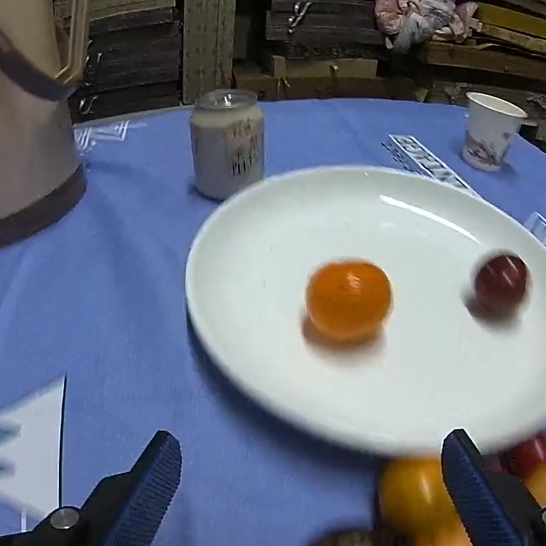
The breadth of the orange at (349, 297) is about 45 mm.
Of the white plate and the paper cup, the one with the larger depth is the paper cup.
The estimated depth of the orange at (349, 297) from the camera is 209 mm.
